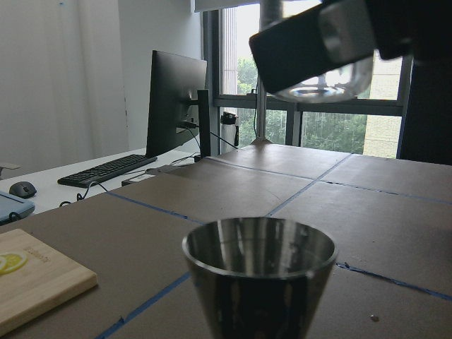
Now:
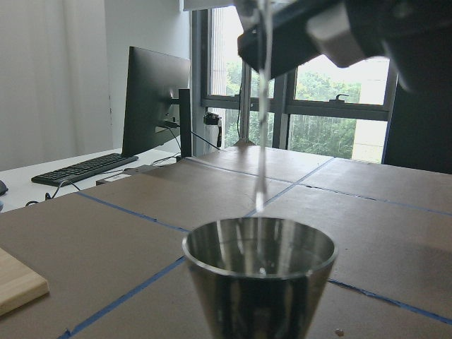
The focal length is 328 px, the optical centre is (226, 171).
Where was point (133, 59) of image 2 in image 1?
[156, 63]
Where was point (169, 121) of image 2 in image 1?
[188, 121]
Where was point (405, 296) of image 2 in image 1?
[435, 285]
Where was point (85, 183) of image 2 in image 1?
[110, 184]
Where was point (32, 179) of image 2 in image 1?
[59, 181]
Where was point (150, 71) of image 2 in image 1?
[171, 74]
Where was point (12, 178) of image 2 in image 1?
[38, 180]
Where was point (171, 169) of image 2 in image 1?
[193, 168]
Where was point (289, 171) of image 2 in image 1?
[308, 168]
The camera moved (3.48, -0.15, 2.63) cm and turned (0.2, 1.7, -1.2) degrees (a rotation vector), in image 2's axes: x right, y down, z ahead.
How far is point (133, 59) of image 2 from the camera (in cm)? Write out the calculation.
Same point in image 1: (156, 63)
Lens distortion: small
Corrected for the turn = (156, 63) rotated by (-0.2, -1.7, 1.2) degrees = (148, 62)
Disparity in x = 148 - 133 = 15 px
Pixels from centre = 148 - 226 = -78 px
Depth = (focal length * move right - pixels from centre * move ahead) / disparity = (328 * 3.48 - (-78) * 2.63) / 15 = (1141.44 - (-205.14)) / 15 = 1346.58 / 15 = 89.8 cm
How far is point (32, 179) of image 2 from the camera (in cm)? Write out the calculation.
Same point in image 1: (59, 181)
Lens distortion: small
Corrected for the turn = (59, 181) rotated by (-0.2, -1.7, 1.2) degrees = (46, 179)
Disparity in x = 46 - 32 = 14 px
Pixels from centre = 46 - 226 = -180 px
Depth = (focal length * move right - pixels from centre * move ahead) / disparity = (328 * 3.48 - (-180) * 2.63) / 14 = (1141.44 - (-473.4)) / 14 = 1614.84 / 14 = 115.3 cm
